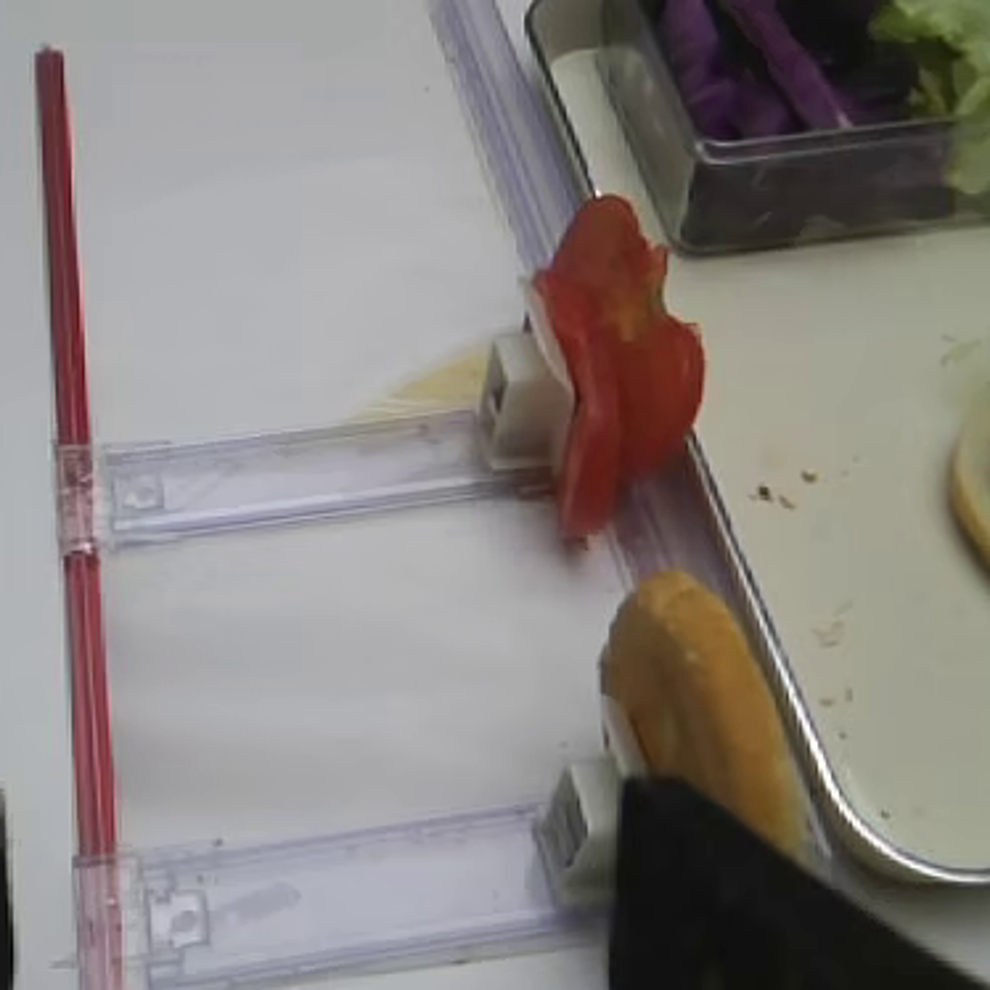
lateral correction for the tray at (x=970, y=739)	right
TCP approach offset of the tray at (x=970, y=739) (inches)	7.4
